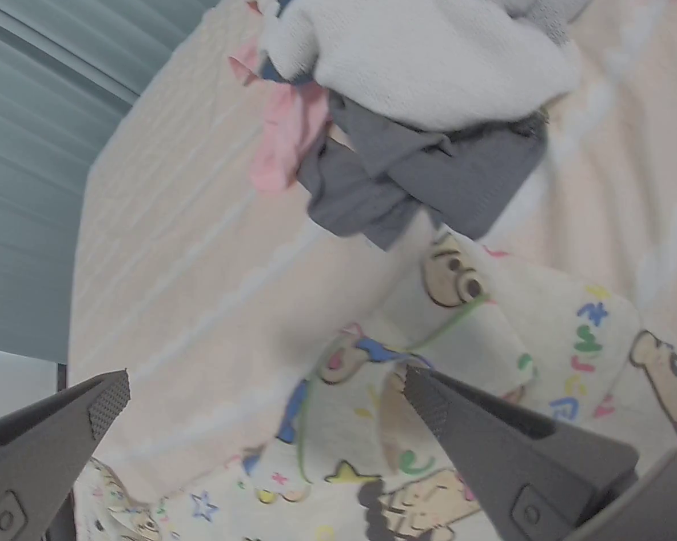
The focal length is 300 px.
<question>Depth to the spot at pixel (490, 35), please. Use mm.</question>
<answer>106 mm or so.</answer>
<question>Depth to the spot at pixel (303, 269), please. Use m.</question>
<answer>It's roughly 0.196 m from the lens.</answer>
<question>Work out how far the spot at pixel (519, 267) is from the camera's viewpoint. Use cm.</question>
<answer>It's about 13.5 cm away.</answer>
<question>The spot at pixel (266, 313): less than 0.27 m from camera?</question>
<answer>yes</answer>
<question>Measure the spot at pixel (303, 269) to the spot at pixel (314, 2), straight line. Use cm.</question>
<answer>Close to 16.2 cm.</answer>
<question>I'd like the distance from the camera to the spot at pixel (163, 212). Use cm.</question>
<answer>It's 32.5 cm away.</answer>
